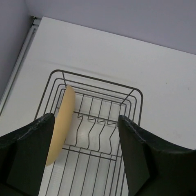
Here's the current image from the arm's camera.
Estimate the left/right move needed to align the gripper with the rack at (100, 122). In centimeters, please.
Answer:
3.0 centimeters to the right to line up with the rack at (100, 122).
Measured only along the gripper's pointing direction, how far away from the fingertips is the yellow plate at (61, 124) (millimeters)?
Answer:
Around 77 millimeters forward.
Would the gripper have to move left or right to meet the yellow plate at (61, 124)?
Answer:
Left, as far as I can tell.
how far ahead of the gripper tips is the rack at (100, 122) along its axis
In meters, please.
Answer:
Around 0.180 meters to go.
